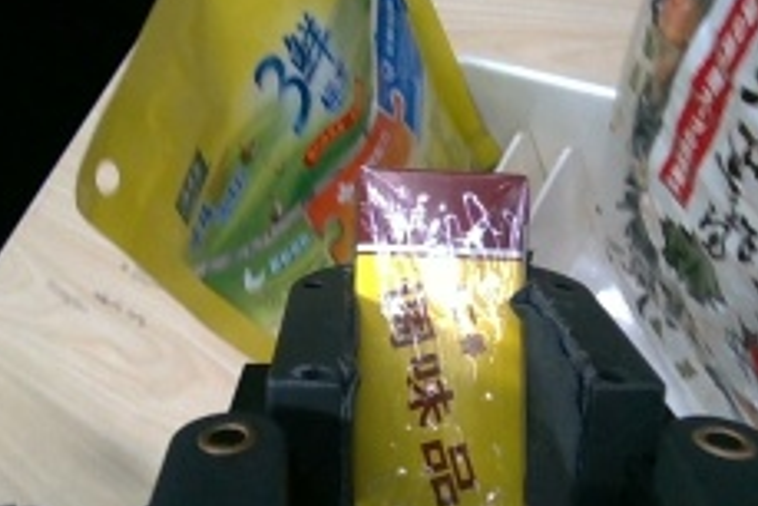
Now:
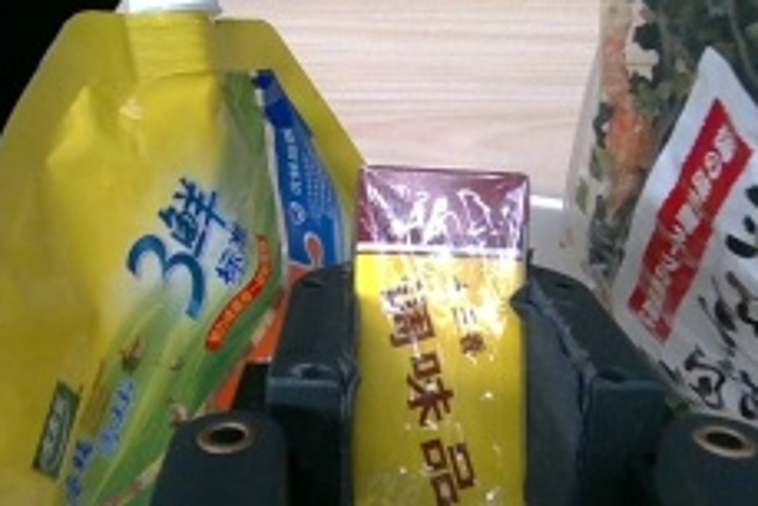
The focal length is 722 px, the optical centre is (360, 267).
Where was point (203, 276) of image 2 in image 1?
[310, 99]
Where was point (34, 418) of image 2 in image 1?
[180, 169]
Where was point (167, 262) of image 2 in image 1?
[284, 81]
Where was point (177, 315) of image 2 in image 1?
[285, 128]
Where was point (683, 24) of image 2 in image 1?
out of view
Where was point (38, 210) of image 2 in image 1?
[197, 13]
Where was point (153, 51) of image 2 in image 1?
out of view
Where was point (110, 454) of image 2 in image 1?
[223, 224]
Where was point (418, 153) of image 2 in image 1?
[495, 62]
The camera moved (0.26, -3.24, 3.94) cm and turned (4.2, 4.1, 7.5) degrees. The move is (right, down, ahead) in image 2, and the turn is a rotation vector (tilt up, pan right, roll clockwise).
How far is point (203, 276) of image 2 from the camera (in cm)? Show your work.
Same point in image 1: (310, 99)
Lens distortion: small
Without the rotation = (310, 99) rotated by (-4.2, -4.1, -7.5) degrees = (241, 164)
Disparity in y = 164 - 276 = -112 px
Pixels from centre = 164 - 267 = -103 px
Depth = (focal length · move down - pixels from centre · move ahead) / disparity = (722 · (-3.24) - (-103) · 3.94) / (-112) = (-2339.28 - (-405.82)) / (-112) = -1933.46 / (-112) = 17.3 cm
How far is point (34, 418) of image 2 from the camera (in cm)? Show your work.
Same point in image 1: (180, 169)
Lens distortion: small
Without the rotation = (180, 169) rotated by (-4.2, -4.1, -7.5) degrees = (117, 249)
Disparity in y = 249 - 418 = -169 px
Pixels from centre = 249 - 267 = -18 px
Depth = (focal length · move down - pixels from centre · move ahead) / disparity = (722 · (-3.24) - (-18) · 3.94) / (-169) = (-2339.28 - (-70.92)) / (-169) = -2268.36 / (-169) = 13.4 cm
